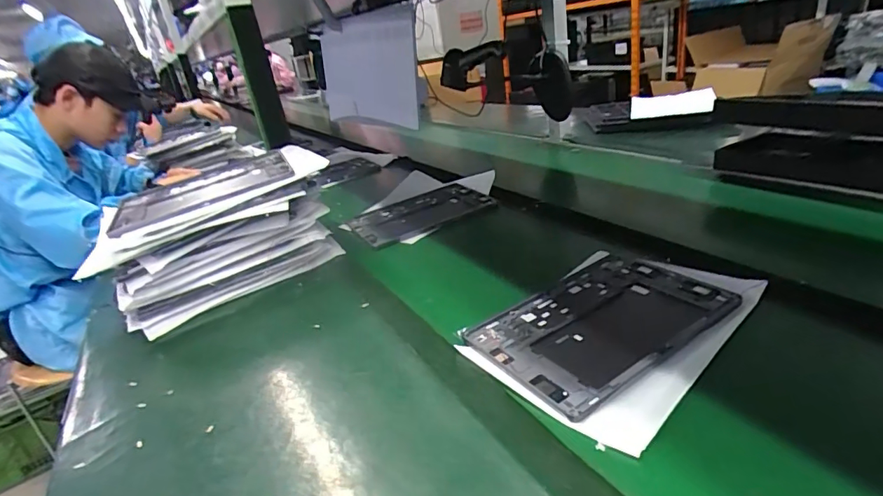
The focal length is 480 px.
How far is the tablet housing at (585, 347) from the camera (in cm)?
52.1
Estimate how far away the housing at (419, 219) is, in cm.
91.6
